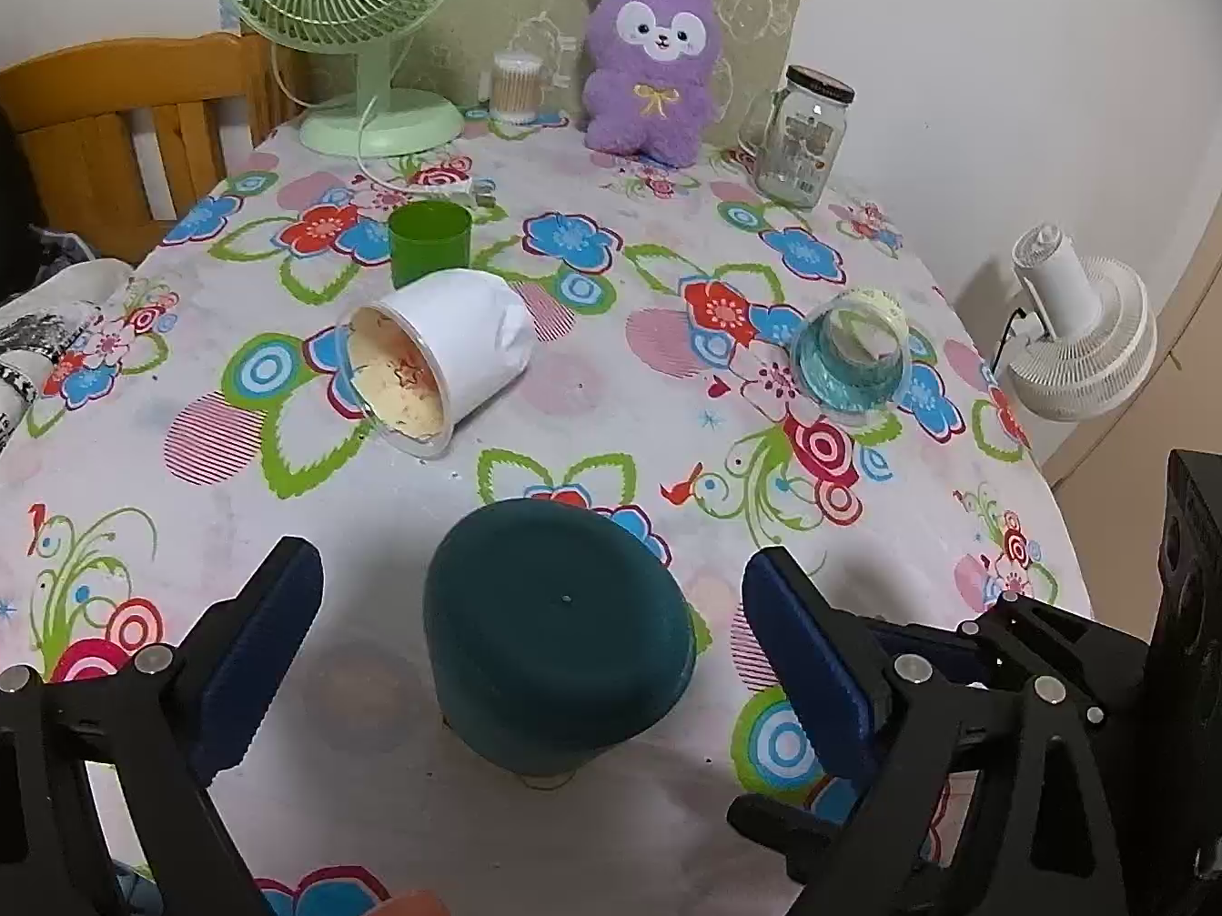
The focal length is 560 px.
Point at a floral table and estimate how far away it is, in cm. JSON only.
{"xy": [306, 783], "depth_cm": 15.5}
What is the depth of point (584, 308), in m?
0.35
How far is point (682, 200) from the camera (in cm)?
48.7
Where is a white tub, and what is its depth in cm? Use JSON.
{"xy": [438, 351], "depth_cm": 22.3}
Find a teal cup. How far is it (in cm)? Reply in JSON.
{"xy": [558, 651], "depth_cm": 10.3}
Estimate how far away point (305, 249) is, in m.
0.37
